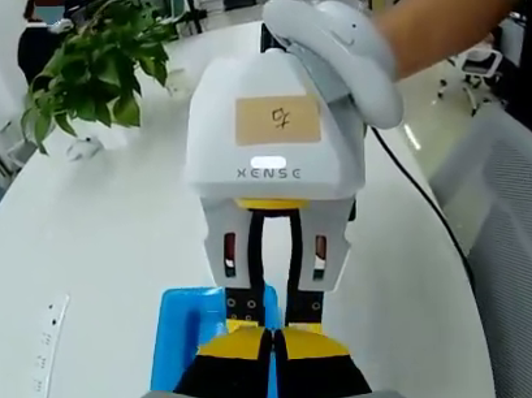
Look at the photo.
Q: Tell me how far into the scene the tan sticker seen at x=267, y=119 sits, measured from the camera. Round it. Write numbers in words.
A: three inches
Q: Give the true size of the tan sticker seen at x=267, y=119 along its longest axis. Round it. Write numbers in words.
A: one inch
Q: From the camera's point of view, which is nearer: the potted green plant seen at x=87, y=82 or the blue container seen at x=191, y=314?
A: the blue container
